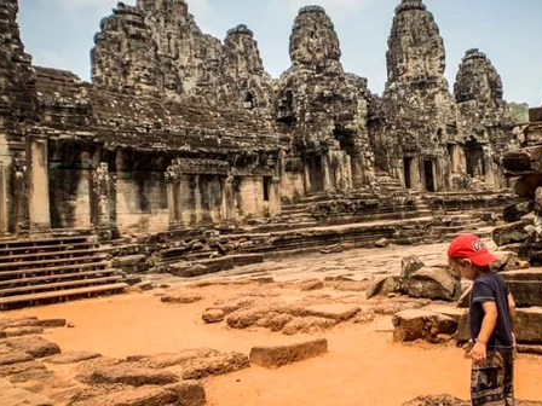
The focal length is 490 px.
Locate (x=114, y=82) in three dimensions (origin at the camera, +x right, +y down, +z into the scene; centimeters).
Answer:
(-777, -601, 2481)

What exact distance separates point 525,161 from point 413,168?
23848 millimetres

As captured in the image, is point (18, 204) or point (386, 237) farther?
point (386, 237)

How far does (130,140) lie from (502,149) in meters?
28.3

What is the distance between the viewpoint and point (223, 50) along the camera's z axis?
40.9 m

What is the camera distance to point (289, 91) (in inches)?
979

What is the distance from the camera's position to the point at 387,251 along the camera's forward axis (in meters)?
17.6

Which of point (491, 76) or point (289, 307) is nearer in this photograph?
point (289, 307)

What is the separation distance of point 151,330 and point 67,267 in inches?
209

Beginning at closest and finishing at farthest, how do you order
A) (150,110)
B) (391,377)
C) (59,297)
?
(391,377) < (59,297) < (150,110)

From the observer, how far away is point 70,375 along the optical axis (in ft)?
16.4

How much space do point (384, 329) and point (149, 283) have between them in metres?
7.66

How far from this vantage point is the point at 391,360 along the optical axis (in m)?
4.79

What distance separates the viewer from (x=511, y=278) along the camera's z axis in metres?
5.01

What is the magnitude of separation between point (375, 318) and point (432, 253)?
29.2ft

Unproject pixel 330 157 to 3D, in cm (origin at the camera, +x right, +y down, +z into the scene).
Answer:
(286, -215, 2286)

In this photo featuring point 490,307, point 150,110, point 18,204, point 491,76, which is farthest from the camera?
point 491,76

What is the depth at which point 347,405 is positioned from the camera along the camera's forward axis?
3737mm

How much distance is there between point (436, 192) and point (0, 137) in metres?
22.9

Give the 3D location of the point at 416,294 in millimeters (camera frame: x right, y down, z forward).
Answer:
(2286, 1430, 7463)

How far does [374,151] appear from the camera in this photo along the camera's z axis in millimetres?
26745

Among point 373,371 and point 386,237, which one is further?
point 386,237

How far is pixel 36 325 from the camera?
7.80 meters
